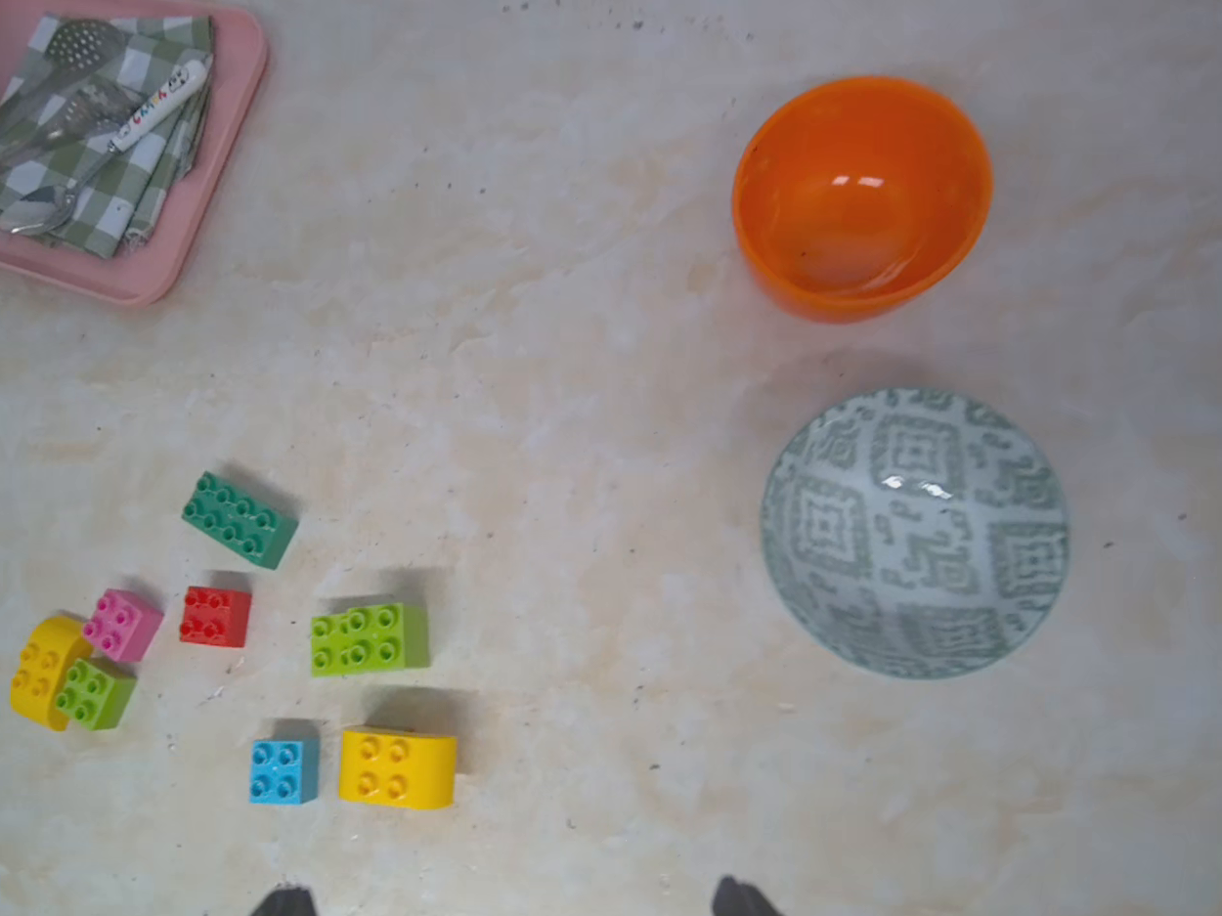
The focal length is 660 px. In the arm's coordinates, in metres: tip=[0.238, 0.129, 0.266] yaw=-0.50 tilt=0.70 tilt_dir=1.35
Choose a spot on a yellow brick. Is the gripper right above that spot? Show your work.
Yellow brick: pixel (395, 765)
Spot straight below the gripper: (630, 737)
Offset right in the picture ≈ -0.113 m
Offset up in the picture ≈ -0.013 m
Picture right, in the arm's axes = (cos(yaw), sin(yaw)) = (cos(-0.50), sin(-0.50)) = (0.878, -0.479)
Picture up, in the arm's axes = (-sin(yaw), cos(yaw)) = (0.479, 0.878)
Move = offset right × picture right + offset up × picture up = -0.113 × (0.878, -0.479) + (-0.013) × (0.479, 0.878) = (-0.105, 0.043) m
Target = tip + move = (0.238, 0.129) + (-0.105, 0.043) = (0.133, 0.172) m
Distance to move = √((-0.105)² + 0.043²) = 0.113 m
Lined up (within 0.02 m)? 0.113 ≥ 0.02, so no
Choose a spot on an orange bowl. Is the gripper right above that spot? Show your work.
Orange bowl: pixel (864, 170)
Spot straight below the gripper: (630, 737)
Offset right in the picture ≈ 0.123 m
Offset up in the picture ≈ 0.259 m
Picture right, in the arm's axes = (cos(yaw), sin(yaw)) = (cos(-0.50), sin(-0.50)) = (0.878, -0.479)
Picture up, in the arm's axes = (-sin(yaw), cos(yaw)) = (0.479, 0.878)
Move = offset right × picture right + offset up × picture up = 0.123 × (0.878, -0.479) + 0.259 × (0.479, 0.878) = (0.232, 0.168) m
Target = tip + move = (0.238, 0.129) + (0.232, 0.168) = (0.470, 0.297) m
Distance to move = √(0.232² + 0.168²) = 0.286 m
Lined up (within 0.02 m)? 0.286 ≥ 0.02, so no
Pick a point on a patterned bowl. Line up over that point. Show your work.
Patterned bowl: pixel (916, 525)
Spot straight below the gripper: (630, 737)
Offset right in the picture ≈ 0.134 m
Offset up in the picture ≈ 0.094 m
Picture right, in the arm's axes = (cos(yaw), sin(yaw)) = (cos(-0.50), sin(-0.50)) = (0.878, -0.479)
Picture up, in the arm's axes = (-sin(yaw), cos(yaw)) = (0.479, 0.878)
Move = offset right × picture right + offset up × picture up = 0.134 × (0.878, -0.479) + 0.094 × (0.479, 0.878) = (0.163, 0.018) m
Target = tip + move = (0.238, 0.129) + (0.163, 0.018) = (0.401, 0.147) m
Distance to move = √(0.163² + 0.018²) = 0.164 m
Lined up already (within 0.02 m)? 0.164 ≥ 0.02, so no
